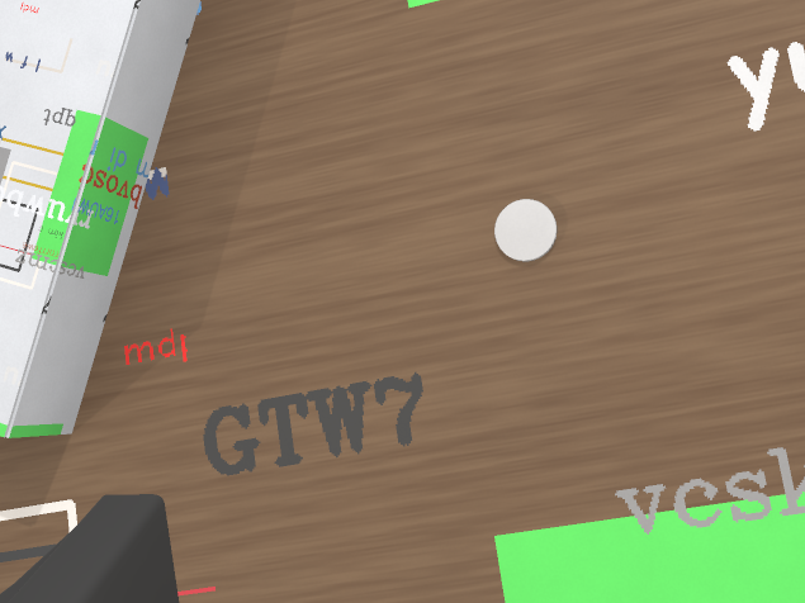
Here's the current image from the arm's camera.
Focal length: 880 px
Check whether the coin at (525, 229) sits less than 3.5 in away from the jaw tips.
no
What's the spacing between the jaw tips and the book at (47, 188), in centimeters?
approx. 23.6 cm
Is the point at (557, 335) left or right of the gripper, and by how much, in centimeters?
1.2 cm right
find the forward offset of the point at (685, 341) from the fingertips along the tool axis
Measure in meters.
approx. 0.157 m
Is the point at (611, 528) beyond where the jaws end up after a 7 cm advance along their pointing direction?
yes
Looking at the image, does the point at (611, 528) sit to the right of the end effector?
yes
